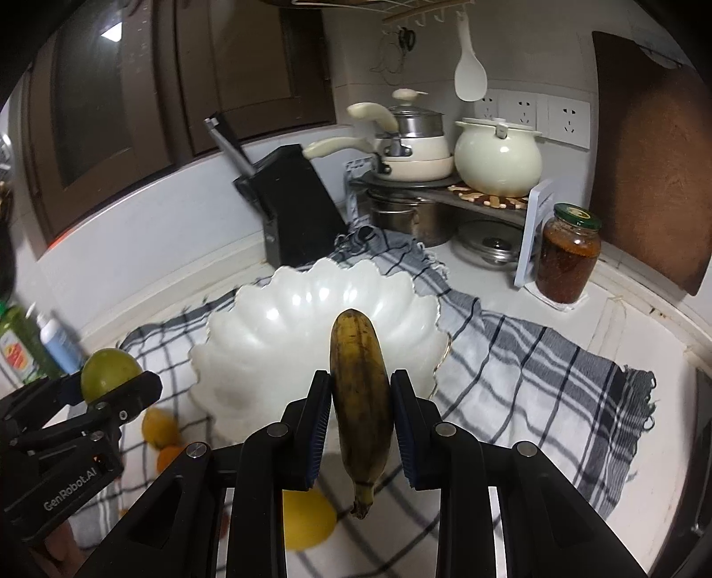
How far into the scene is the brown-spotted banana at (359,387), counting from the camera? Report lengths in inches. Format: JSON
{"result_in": 4.2}
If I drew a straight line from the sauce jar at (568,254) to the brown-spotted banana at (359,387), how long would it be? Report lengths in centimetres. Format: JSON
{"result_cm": 37.7}
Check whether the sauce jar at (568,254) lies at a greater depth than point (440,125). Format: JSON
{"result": false}
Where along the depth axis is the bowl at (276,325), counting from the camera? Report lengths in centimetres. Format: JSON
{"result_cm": 37.3}
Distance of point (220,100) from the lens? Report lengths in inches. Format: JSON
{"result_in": 15.9}
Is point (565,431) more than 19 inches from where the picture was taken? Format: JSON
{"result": false}
